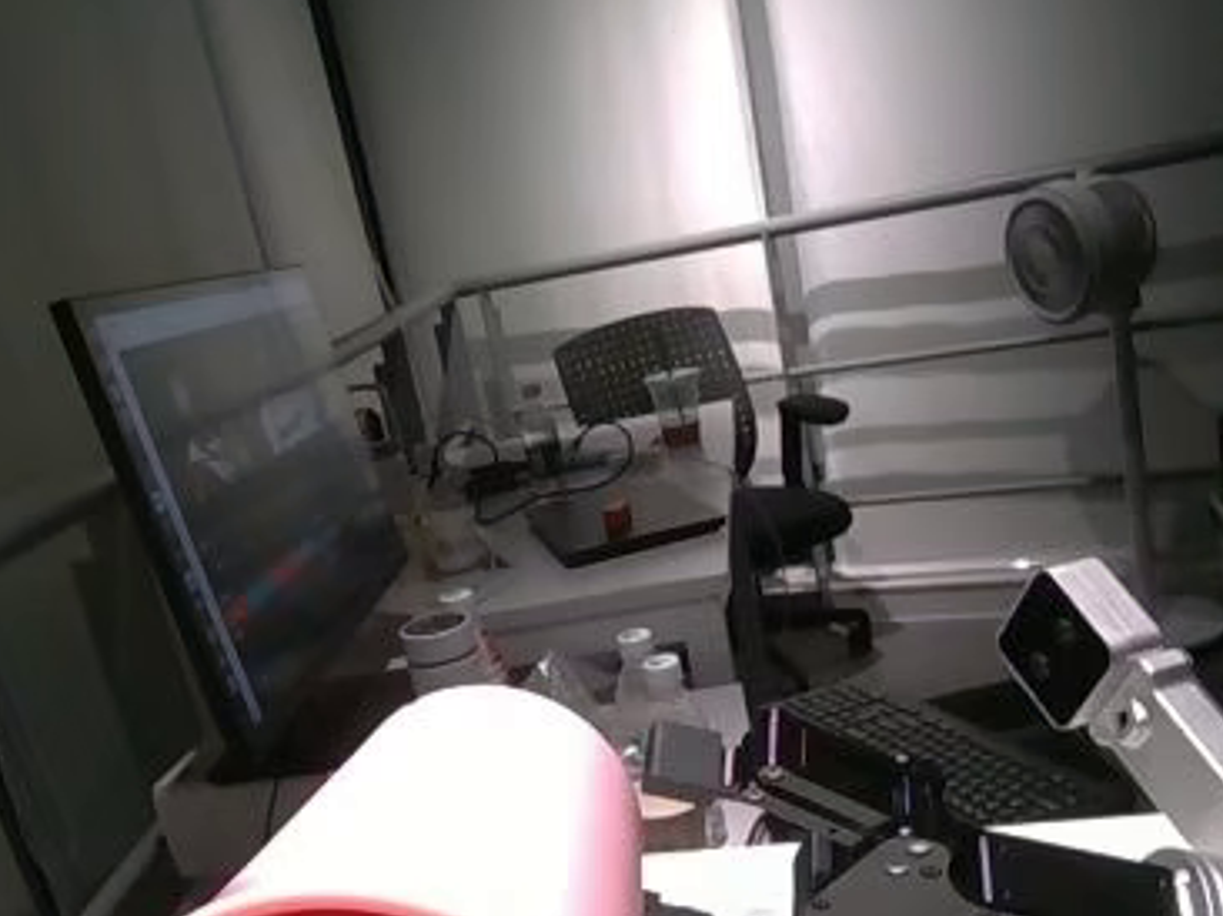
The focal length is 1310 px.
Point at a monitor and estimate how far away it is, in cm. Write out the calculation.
Pixel: (215, 389)
Edges: (174, 285), (324, 669)
Apparent size = √((324 - 174)² + (669 - 285)²) = 412 px
Actual size ≈ 35.8 cm
Distance from the camera = focal length × actual size / apparent size = 1310 × 35.8 / 412 = 113.8 cm
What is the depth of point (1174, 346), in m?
2.918
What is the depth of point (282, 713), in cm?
107.1
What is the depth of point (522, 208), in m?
3.207
